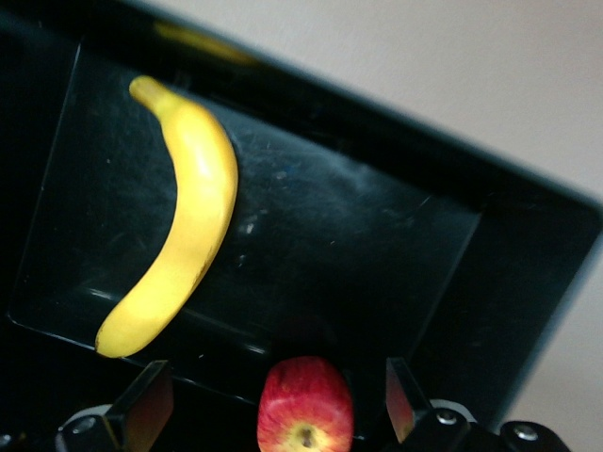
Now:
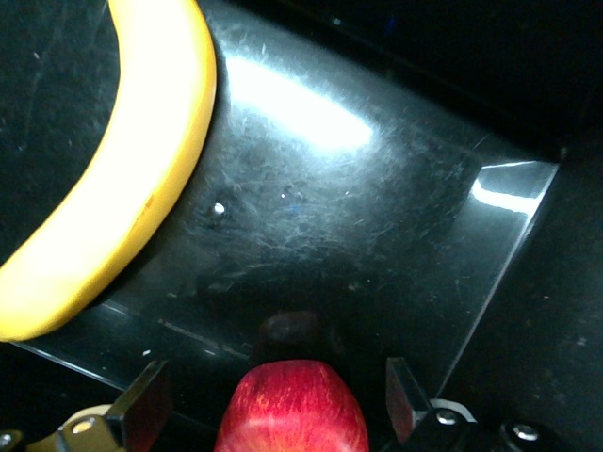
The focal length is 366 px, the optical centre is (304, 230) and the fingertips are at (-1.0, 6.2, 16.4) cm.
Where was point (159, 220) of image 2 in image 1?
[205, 272]
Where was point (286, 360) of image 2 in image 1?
[297, 356]
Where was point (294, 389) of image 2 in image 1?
[304, 378]
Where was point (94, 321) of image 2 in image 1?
[164, 337]
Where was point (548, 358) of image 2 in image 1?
[462, 353]
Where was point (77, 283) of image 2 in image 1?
[159, 322]
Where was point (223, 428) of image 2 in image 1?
[262, 405]
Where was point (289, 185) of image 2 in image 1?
[292, 240]
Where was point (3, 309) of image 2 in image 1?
[115, 339]
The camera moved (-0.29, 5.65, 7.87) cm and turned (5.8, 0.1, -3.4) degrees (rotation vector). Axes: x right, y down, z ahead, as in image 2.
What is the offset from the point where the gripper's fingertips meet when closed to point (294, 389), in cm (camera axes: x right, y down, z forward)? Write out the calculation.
Same point in image 1: (304, 378)
Lens distortion: small
Corrected for the turn = (304, 378) rotated by (-5.8, -0.1, 3.4) degrees = (293, 423)
Shift in y = 423 - 389 = 34 px
Pixels from centre = 423 - 230 = 193 px
Depth = (focal length × move down - pixels from centre × move ahead) / shift = (366 × 5.65 - 193 × 7.87) / 34 = (2067.9 - 1518.91) / 34 = 548.99 / 34 = 16.1 cm
Right of the camera = (x - centre x) × depth / focal length = (294 - 304) × 16.1 / 366 = -0.4 cm
Down from the camera = (y - centre y) × depth / focal length = (389 - 230) × 16.1 / 366 = 7.0 cm
From the fingertips = (right, down, depth) - fingertips = (-0.4, 7.0, 16.1) - (-1.0, 6.2, 16.4) = (0.6, 0.8, -0.3) cm
Would the fingertips close on that exact spot? yes
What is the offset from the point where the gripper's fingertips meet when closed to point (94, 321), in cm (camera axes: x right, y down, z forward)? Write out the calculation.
Same point in image 1: (164, 337)
Lens distortion: small
Corrected for the turn = (164, 337) rotated by (-5.8, -0.1, 3.4) degrees = (151, 370)
Shift in x = 151 - 94 = 57 px
Pixels from centre = 151 - 304 = -153 px
Depth = (focal length × move right - pixels from centre × move ahead) / shift = (366 × (-0.29) - (-153) × 7.87) / 57 = (-106.14 - (-1204.11)) / 57 = 1097.97 / 57 = 19.3 cm
Right of the camera ≈ -11.2 cm
Down from the camera ≈ 4.9 cm
From the fingertips = (right, down, depth) - fingertips = (-11.2, 4.9, 19.3) - (-1.0, 6.2, 16.4) = (-10.2, -1.3, 2.9) cm
Would the fingertips close on that exact spot? no
